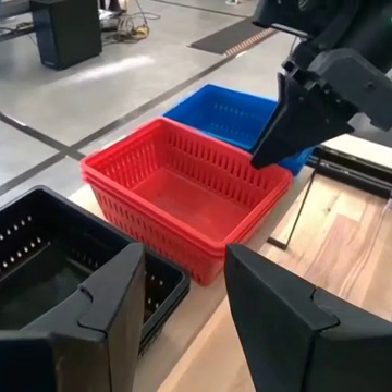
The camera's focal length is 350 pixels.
How much distance separates the camera from the spot at pixel column 61, row 29?
(A) 7.722 m (B) 4.795 m (C) 2.977 m
C
Which is the more faraway one, the spot at pixel column 35, row 176 or the black basket at column 25, row 267?
(A) the black basket at column 25, row 267 (B) the spot at pixel column 35, row 176
B
distance from camera to the spot at pixel column 47, row 88?
(A) 4.521 m (B) 2.778 m
B
Is the spot at pixel column 221, row 258 nearer than 0.1 m to the camera or not?
(A) Yes (B) No
B
